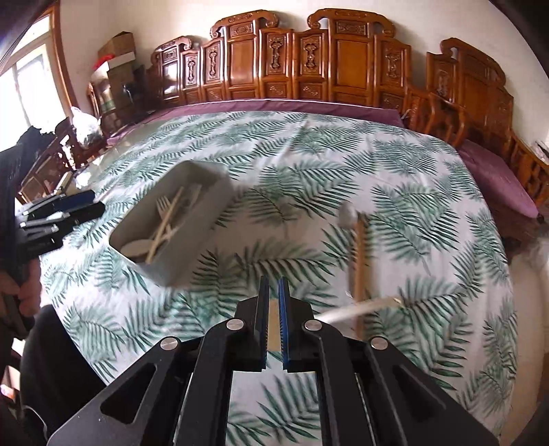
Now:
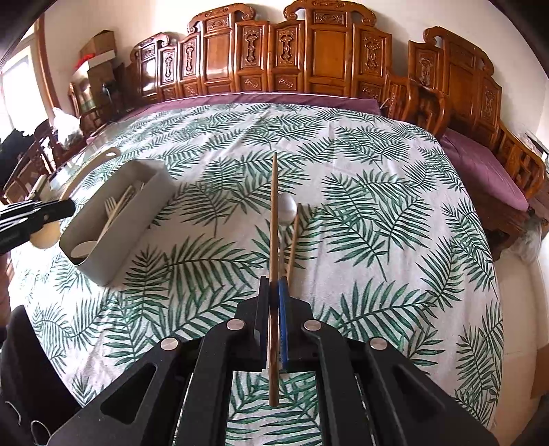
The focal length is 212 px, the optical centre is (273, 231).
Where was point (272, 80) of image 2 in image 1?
[297, 87]
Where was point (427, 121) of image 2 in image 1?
[446, 133]
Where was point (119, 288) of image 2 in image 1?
[186, 288]
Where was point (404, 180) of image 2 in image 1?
[435, 192]
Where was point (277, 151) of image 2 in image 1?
[326, 161]
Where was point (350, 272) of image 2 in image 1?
[403, 269]
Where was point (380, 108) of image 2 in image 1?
[402, 119]
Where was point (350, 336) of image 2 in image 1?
[408, 320]
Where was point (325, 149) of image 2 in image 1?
[367, 161]
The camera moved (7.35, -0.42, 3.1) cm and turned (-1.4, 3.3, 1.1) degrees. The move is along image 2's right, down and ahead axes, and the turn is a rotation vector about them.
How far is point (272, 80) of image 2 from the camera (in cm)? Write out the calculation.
Same point in image 1: (297, 87)
Lens distortion: too large to triangulate
Estimated depth ~ 102.0 cm
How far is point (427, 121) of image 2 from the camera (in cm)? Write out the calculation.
Same point in image 1: (446, 133)
Lens distortion: too large to triangulate
Estimated depth ~ 57.4 cm
